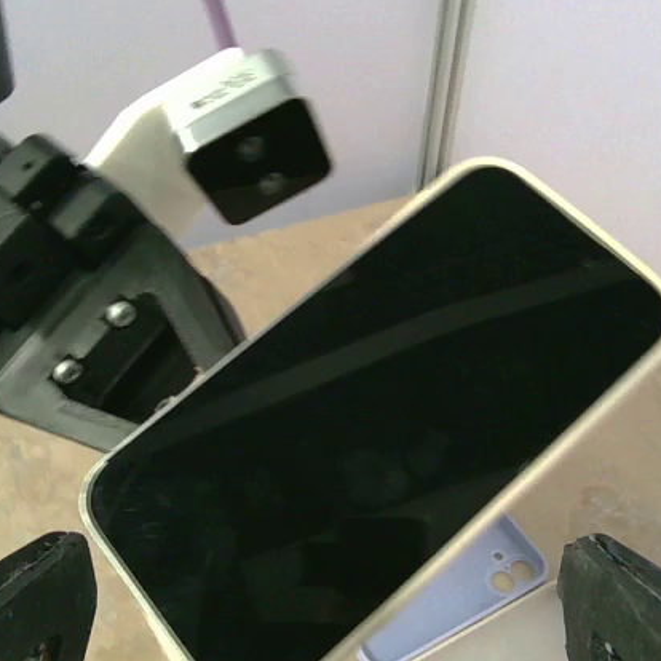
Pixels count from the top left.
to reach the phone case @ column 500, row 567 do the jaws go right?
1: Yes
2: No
1

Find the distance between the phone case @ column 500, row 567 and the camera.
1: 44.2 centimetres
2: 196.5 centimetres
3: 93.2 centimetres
1

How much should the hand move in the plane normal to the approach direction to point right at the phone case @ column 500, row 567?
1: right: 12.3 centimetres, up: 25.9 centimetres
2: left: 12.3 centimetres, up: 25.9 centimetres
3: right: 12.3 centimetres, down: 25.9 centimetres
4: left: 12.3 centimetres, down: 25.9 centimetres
3

